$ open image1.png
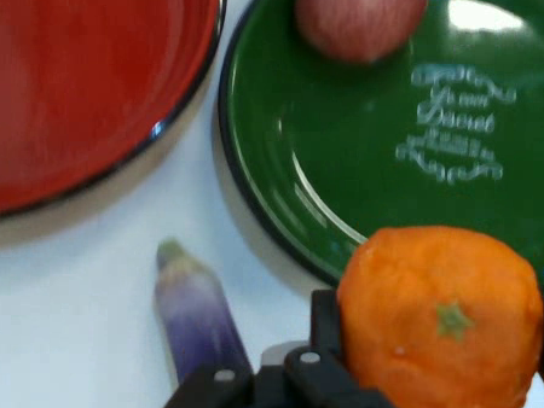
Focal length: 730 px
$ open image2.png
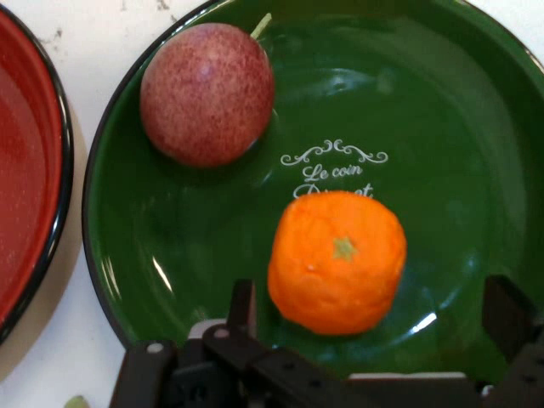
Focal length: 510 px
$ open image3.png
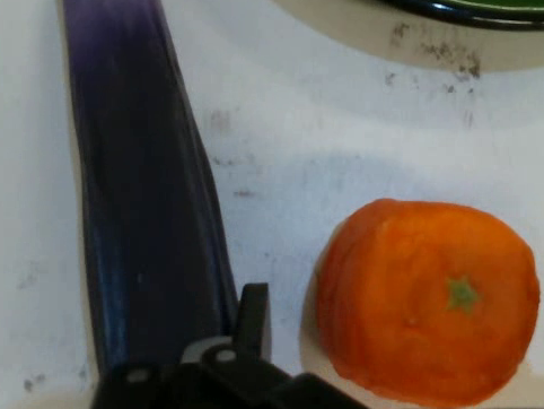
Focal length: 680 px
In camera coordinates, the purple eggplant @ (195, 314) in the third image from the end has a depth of 31.9 centimetres.
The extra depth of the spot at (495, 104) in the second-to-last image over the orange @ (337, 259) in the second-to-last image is 5.2 centimetres.
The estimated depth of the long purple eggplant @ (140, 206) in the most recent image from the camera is 18.3 centimetres.
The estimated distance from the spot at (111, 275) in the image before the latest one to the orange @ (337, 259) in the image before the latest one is 10.2 centimetres.
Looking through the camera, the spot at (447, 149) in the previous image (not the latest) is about 25.6 centimetres away.
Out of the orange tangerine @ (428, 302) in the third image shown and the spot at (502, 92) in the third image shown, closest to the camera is the orange tangerine @ (428, 302) in the third image shown.
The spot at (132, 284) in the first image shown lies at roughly 34.9 centimetres from the camera.
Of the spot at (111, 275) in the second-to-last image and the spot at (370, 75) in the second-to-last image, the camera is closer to the spot at (111, 275) in the second-to-last image.
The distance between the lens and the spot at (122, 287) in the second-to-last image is 23.1 centimetres.
